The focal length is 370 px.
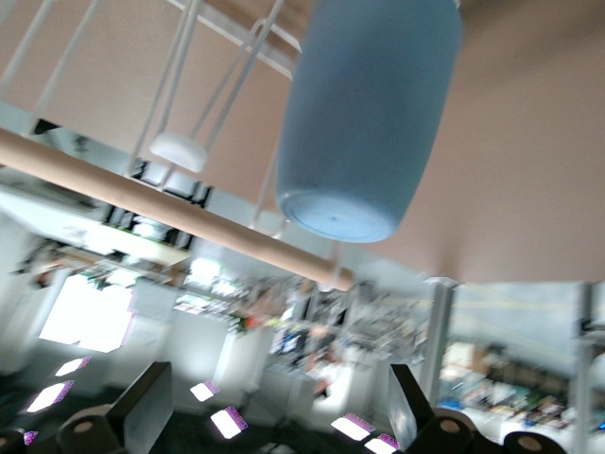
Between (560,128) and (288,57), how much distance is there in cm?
22.2

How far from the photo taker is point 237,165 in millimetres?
522

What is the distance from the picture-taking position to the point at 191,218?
176 millimetres

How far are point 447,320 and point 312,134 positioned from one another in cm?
77.5

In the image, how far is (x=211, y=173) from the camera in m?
0.582

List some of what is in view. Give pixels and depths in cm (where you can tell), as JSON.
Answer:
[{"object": "light-blue cup", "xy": [368, 113], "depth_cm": 14.0}, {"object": "rack", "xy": [174, 83]}, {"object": "wooden dowel", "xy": [170, 203], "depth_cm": 17.2}]

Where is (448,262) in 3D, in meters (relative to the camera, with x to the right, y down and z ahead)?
(0.283, 0.062, 0.724)

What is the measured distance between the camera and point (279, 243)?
203mm

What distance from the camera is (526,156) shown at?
337 mm

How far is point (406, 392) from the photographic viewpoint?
0.125m

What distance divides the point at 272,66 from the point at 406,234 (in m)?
0.411

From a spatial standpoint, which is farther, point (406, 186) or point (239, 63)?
point (239, 63)

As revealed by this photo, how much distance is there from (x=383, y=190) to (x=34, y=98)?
0.536 metres

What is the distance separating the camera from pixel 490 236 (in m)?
0.546

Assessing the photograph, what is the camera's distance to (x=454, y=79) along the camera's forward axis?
0.270 meters

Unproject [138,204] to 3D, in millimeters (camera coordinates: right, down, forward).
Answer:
(-76, -12, 167)

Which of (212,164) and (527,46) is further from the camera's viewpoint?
(212,164)
